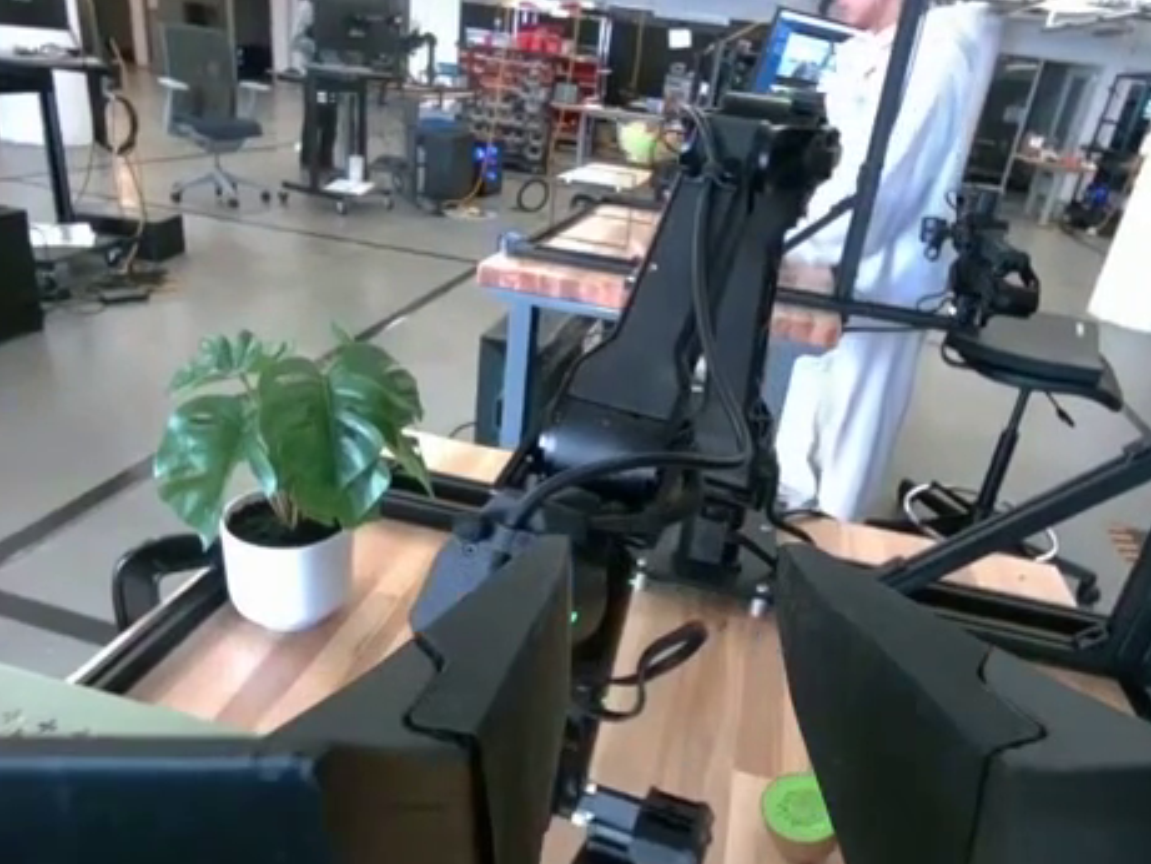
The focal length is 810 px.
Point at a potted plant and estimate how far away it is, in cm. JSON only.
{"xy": [293, 415], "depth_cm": 50.4}
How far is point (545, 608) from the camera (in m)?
0.083
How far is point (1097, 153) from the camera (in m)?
5.002
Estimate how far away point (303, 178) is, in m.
5.580
